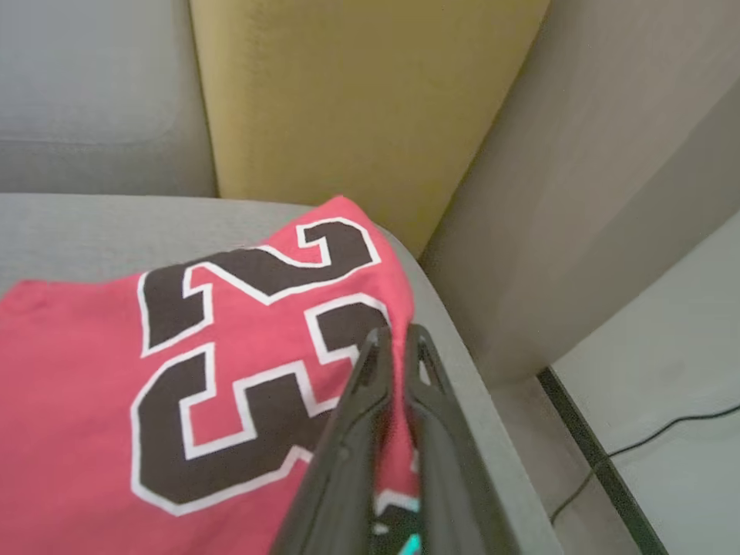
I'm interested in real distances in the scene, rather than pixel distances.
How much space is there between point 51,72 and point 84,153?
12.0 cm

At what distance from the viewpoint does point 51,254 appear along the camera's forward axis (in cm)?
25.6

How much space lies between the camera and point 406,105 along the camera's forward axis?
0.384 metres

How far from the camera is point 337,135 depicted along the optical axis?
1.273ft

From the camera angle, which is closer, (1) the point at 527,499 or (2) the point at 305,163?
(1) the point at 527,499

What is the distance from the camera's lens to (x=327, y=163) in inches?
16.07

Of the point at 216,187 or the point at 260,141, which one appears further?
the point at 216,187

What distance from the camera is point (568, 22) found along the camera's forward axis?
14.93 inches

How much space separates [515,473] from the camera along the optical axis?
0.794 feet

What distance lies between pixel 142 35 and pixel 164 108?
0.605 ft

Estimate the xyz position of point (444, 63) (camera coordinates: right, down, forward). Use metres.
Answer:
(0.070, -0.199, 0.364)

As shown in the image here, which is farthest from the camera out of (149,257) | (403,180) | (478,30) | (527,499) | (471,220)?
(471,220)

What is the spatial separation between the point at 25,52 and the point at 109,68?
0.080m

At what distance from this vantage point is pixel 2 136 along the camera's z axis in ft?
1.188

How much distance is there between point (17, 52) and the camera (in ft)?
1.404

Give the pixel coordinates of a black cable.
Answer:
(708, 416)

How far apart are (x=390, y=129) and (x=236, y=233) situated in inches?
7.42

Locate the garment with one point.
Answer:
[53, 385]

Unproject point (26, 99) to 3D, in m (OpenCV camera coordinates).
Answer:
(-0.334, -0.173, 0.388)
